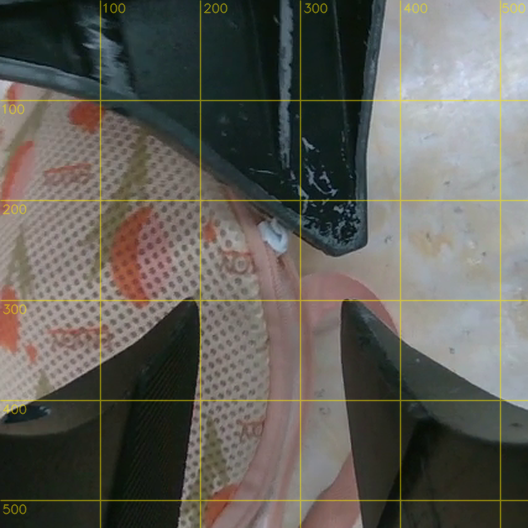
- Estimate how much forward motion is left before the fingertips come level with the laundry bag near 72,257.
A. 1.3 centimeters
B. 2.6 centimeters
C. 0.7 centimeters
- B
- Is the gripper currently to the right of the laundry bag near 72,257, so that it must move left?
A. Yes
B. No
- A
